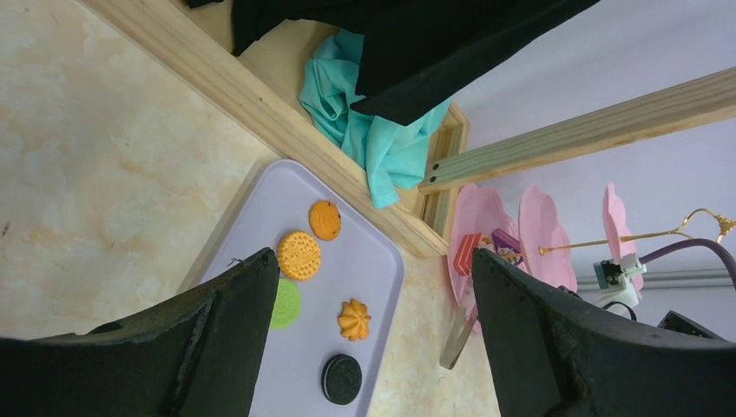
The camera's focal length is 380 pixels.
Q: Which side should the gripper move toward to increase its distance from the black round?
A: right
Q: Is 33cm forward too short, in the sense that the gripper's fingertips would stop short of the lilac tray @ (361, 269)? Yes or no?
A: no
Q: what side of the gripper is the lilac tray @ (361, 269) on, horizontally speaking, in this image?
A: left
